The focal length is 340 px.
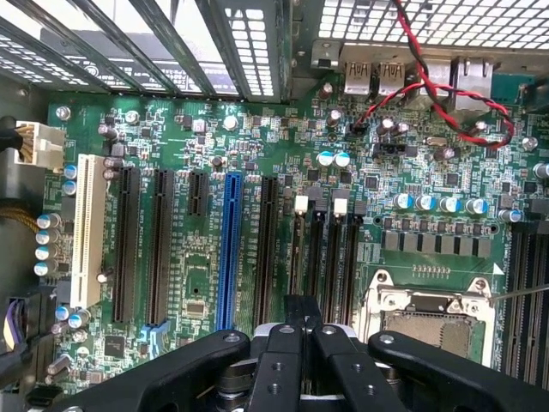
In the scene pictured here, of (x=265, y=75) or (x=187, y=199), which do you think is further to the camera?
(x=187, y=199)

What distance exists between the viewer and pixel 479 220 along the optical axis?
0.193 m

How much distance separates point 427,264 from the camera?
0.194m

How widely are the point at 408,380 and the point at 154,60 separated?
15.8 cm

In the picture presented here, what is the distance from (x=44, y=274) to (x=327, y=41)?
0.200 metres

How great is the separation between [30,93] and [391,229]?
224 mm

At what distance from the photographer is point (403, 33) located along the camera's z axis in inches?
5.84

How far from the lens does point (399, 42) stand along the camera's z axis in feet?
0.512

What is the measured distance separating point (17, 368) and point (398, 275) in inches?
7.61

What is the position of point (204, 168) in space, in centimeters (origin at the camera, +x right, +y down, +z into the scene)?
(-4.1, -2.4, 19.8)

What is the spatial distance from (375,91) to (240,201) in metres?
0.096

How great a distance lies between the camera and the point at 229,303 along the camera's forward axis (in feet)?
0.634

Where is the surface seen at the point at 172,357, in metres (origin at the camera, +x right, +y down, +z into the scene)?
(-0.028, 0.041, 0.092)

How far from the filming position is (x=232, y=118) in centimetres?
19.5

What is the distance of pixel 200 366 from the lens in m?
0.091

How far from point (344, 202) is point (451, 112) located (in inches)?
2.74

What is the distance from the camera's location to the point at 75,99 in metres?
0.199

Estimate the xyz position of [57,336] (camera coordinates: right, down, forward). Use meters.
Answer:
(-0.132, 0.077, 0.203)

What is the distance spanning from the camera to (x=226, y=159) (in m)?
0.197

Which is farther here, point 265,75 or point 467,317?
point 467,317

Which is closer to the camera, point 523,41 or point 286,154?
point 523,41
